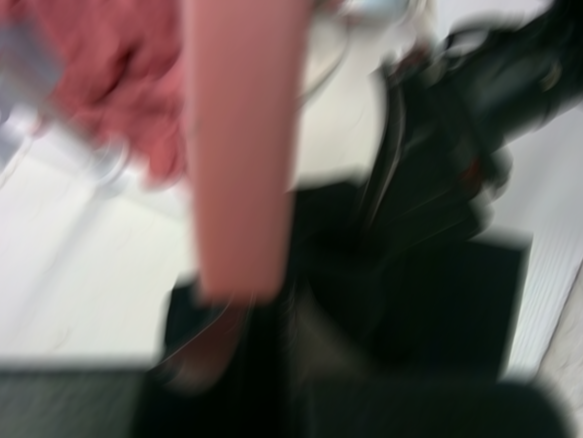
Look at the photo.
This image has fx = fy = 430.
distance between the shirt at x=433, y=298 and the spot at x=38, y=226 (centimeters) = 49.8
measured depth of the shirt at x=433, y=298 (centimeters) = 41.6
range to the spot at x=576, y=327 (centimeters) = 38.7
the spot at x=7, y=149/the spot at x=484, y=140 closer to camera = spot at x=484, y=140
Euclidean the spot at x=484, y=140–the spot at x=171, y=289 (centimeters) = 36.0
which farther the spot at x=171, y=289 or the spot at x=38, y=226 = spot at x=38, y=226
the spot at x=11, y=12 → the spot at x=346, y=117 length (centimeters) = 44.2
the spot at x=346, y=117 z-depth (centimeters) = 52.5
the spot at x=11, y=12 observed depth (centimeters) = 54.2
